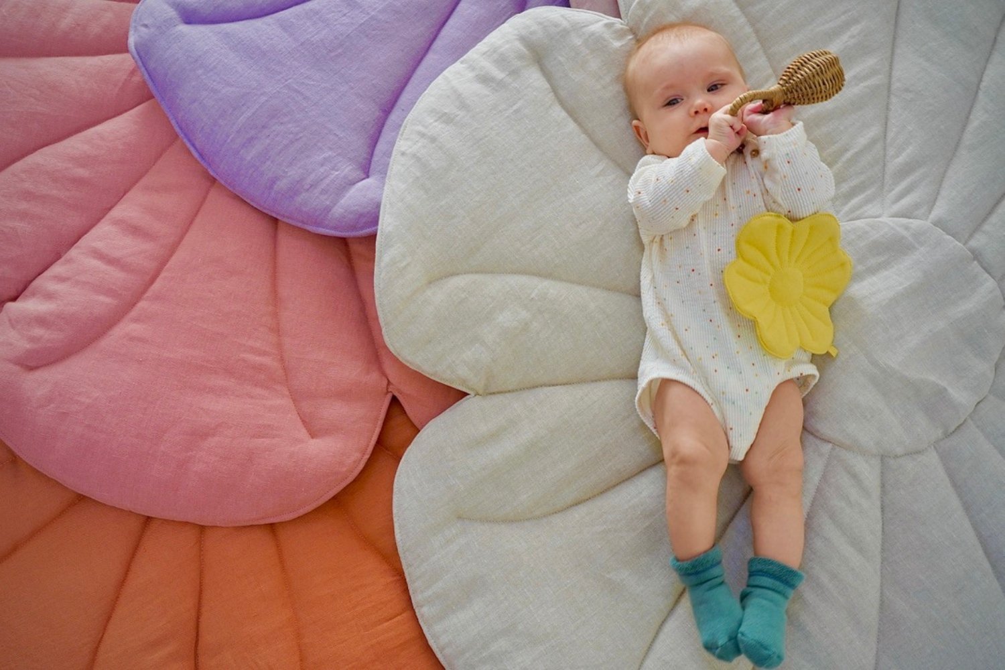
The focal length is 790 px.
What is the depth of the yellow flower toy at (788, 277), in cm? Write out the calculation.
Opposite edges: (781, 215), (781, 359)
Real size ≈ 19.5 cm
Apparent size = 359 − 215 = 144 px
Distance = focal length × real size ÷ apparent size = 790 × 19.5 ÷ 144 = 107.0 cm
